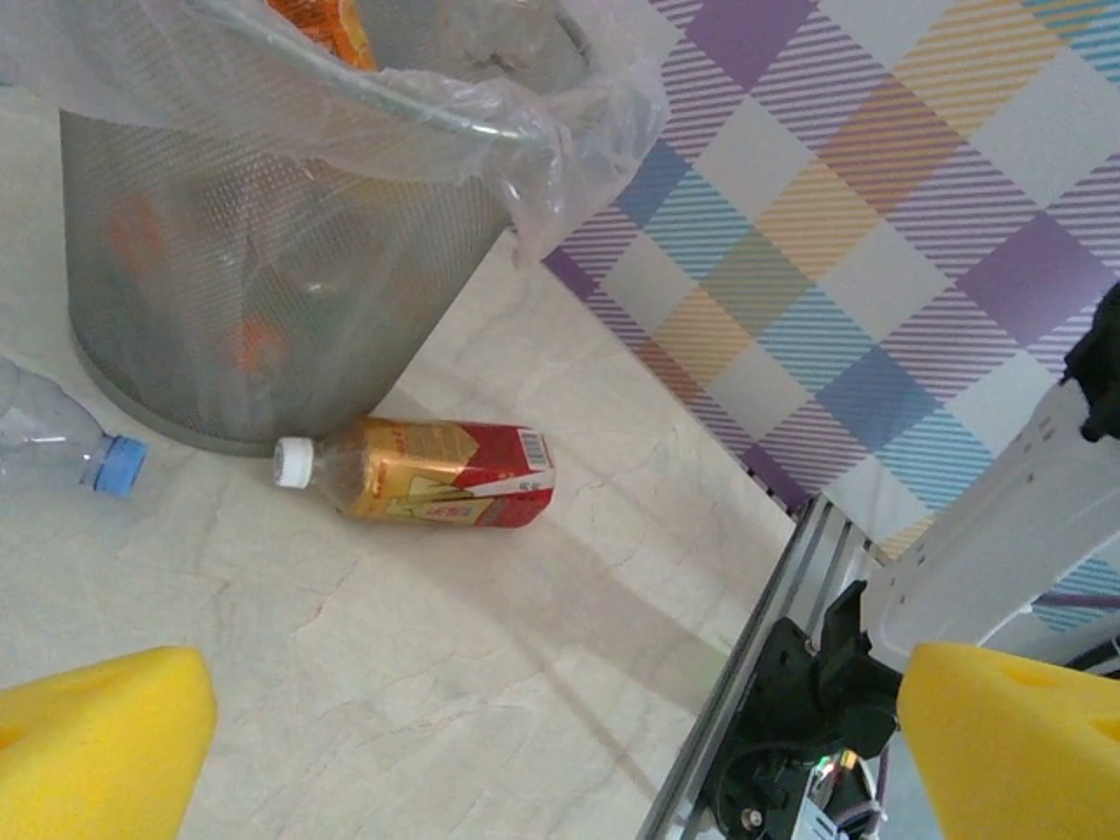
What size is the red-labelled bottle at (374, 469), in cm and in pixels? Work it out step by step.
Actual size: about 18.0 cm
Opposite edges: (275, 464), (553, 478)
Apparent size = sqrt((553 - 275)^2 + (478 - 464)^2) = 278 px
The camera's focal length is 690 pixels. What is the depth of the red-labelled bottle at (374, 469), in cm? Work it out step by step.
Depth = focal length * actual size / apparent size = 690 * 18.0 / 278 = 44.7 cm
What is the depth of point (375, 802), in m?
0.362
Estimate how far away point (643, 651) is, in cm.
51.5
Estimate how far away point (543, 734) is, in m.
0.434
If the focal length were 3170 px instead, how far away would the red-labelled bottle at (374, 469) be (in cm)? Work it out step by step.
Depth = focal length * actual size / apparent size = 3170 * 18.0 / 278 = 205.3 cm
